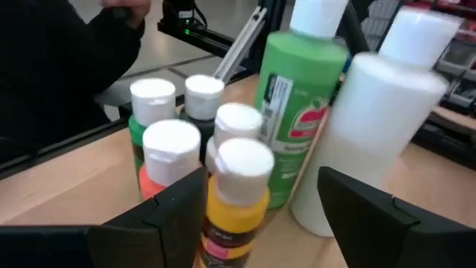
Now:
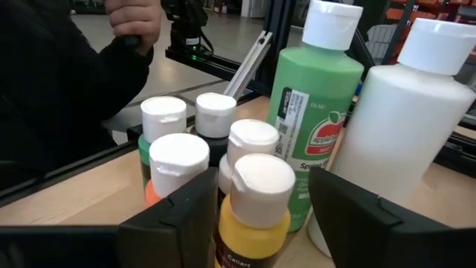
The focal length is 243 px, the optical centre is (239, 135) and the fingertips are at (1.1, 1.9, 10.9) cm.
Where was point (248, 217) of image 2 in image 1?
[230, 197]
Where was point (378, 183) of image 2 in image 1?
[357, 165]
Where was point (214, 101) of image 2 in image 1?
[202, 84]
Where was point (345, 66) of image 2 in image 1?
[329, 54]
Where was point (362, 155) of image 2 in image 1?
[342, 140]
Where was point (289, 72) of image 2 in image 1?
[275, 59]
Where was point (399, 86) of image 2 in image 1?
[379, 77]
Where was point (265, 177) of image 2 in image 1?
[247, 161]
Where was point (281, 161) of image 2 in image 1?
[263, 146]
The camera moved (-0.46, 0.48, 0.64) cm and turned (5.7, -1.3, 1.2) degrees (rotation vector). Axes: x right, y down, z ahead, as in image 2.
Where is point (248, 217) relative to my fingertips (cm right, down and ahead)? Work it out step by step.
In image 1: (230, 197)
Lens distortion: small
With the camera's turn undone = (230, 197) rotated by (-5.7, 1.3, -1.2) degrees = (237, 224)
Disparity in x = 237 - 248 = -11 px
Pixels from centre = 237 - 239 = -2 px
Depth = (focal length * move right - pixels from centre * move ahead) / disparity = (243 * (-0.46) - (-2) * 0.64) / (-11) = (-111.78 - (-1.28)) / (-11) = -110.5 / (-11) = 10.0 cm
Right of the camera = (x - centre x) * depth / focal length = (248 - 239) * 10.0 / 243 = 0.4 cm
Down from the camera = (y - centre y) * depth / focal length = (217 - 135) * 10.0 / 243 = 3.4 cm
Offset = (right, down, depth) - fingertips = (0.4, 3.4, 10.0) - (1.1, 1.9, 10.9) = (-0.7, 1.5, -0.9) cm
Would the fingertips close on that exact spot? maybe
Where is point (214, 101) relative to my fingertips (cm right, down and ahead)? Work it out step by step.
In image 1: (202, 84)
Lens distortion: small
With the camera's turn undone = (202, 84) rotated by (-5.7, 1.3, -1.2) degrees = (207, 110)
Disparity in y = 110 - 101 = 9 px, too small to triangulate
Depth ~ 15.9 cm
Right of the camera = (x - centre x) * depth / focal length = (214 - 239) * 15.9 / 243 = -1.6 cm
Down from the camera = (y - centre y) * depth / focal length = (101 - 135) * 15.9 / 243 = -2.2 cm
Offset = (right, down, depth) - fingertips = (-1.6, -2.2, 15.9) - (1.1, 1.9, 10.9) = (-2.7, -4.1, 5.0) cm
Would the fingertips close on that exact spot? no
